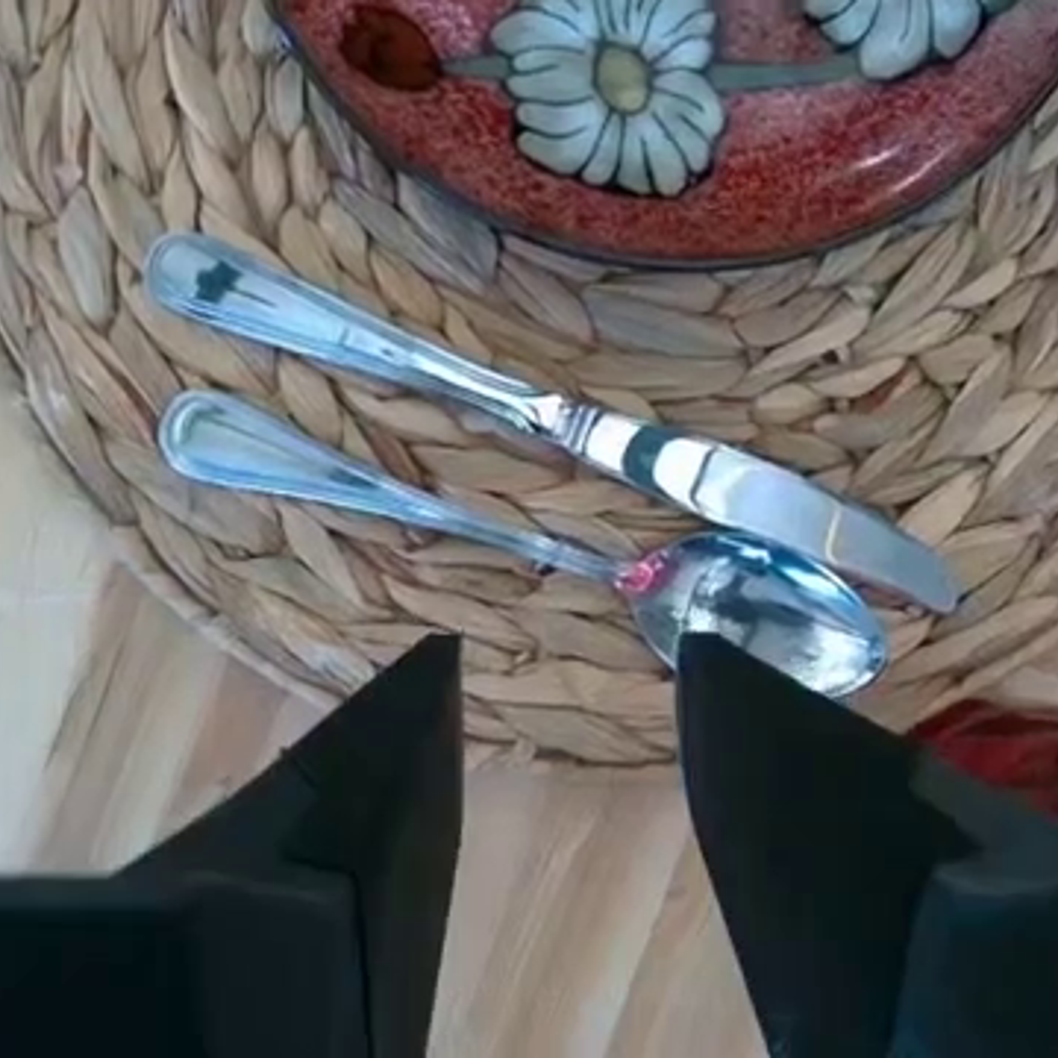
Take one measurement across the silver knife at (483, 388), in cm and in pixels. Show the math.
Physical span ≈ 21.4 cm
Endpoints: (149, 257), (951, 573)
Apparent span = √((951 - 149)² + (573 - 257)²) = 862 px
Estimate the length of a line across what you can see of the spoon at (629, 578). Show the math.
Physical span ≈ 17.5 cm
Endpoints: (164, 455), (886, 647)
Apparent span = √((886 - 164)² + (647 - 455)²) = 747 px
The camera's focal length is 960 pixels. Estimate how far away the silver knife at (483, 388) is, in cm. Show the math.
Depth = focal length · physical span / apparent span = 960 · 21.4 / 862 = 23.8 cm
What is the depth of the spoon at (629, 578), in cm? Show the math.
Depth = focal length · physical span / apparent span = 960 · 17.5 / 747 = 22.5 cm
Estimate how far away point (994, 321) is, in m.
0.245
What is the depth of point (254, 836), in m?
0.062
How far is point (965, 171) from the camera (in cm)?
21.6
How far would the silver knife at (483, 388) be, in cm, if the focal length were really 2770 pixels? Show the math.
Depth = focal length · physical span / apparent span = 2770 · 21.4 / 862 = 68.8 cm
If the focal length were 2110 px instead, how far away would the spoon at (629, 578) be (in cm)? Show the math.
Depth = focal length · physical span / apparent span = 2110 · 17.5 / 747 = 49.4 cm
